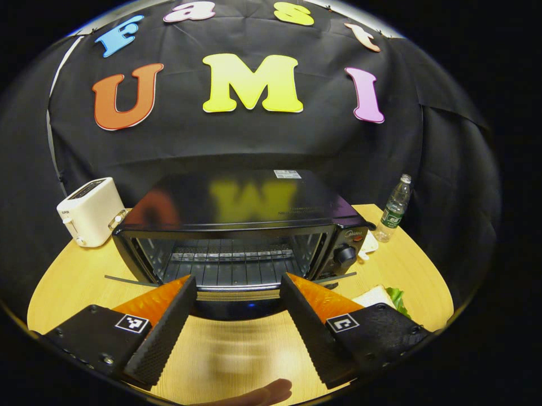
Operator: What's the range from the camera to the spot at (122, 255)? Measure in mm.
Robot: 165
Operator: What's the range from the camera to the electric oven @ (243, 225)? Measure in mm.
Robot: 172
Operator: What's the range from the camera to the toaster @ (91, 211)? Measure in mm.
Robot: 280
Operator: What's the range from the camera to the spot at (241, 217)? Measure in mm.
Robot: 184
Operator: What's the range from the camera to the spot at (284, 317)? Measure in mm.
Robot: 243
Operator: What's the range from the camera to the spot at (285, 340)? Measure in mm.
Robot: 200
